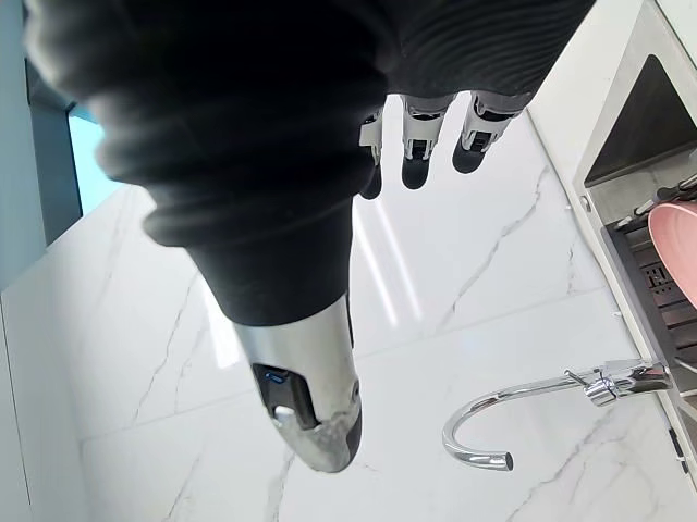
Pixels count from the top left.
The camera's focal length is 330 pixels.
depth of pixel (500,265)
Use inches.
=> Approx. 24.8 inches.
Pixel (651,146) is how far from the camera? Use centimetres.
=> Approx. 36.4 centimetres.
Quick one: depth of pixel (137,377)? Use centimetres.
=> Approx. 98.8 centimetres.
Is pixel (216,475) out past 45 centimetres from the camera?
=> Yes.
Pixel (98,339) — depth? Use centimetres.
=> Approx. 109.5 centimetres.
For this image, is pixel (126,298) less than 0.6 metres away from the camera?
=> No.
